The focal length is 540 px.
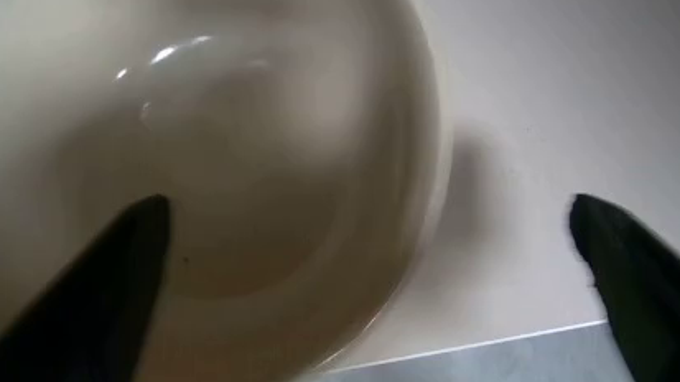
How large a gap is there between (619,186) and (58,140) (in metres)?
0.20

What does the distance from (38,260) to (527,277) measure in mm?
170

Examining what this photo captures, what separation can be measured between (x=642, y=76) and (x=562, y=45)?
0.03 meters

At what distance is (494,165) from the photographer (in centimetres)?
19.9

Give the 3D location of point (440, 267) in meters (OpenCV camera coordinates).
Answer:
(0.037, 0.029, 0.201)

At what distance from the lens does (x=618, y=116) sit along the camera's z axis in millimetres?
192

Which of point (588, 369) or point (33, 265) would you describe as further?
point (588, 369)

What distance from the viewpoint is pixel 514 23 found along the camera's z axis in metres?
0.20

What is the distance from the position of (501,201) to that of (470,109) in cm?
3.6

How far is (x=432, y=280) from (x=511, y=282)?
0.093 feet

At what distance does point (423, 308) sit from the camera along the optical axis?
0.20 meters

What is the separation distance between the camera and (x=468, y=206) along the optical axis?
0.657ft

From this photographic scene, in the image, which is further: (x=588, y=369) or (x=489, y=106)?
(x=588, y=369)

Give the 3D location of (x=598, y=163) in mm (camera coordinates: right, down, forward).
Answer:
(92, -9, 192)

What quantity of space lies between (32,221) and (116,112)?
1.83 inches

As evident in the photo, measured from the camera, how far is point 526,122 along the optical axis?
198mm

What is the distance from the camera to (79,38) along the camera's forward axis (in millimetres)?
177

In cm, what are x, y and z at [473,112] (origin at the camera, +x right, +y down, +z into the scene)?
(4.9, -2.9, 20.2)

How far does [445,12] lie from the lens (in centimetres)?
20.5

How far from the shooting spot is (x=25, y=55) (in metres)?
0.17
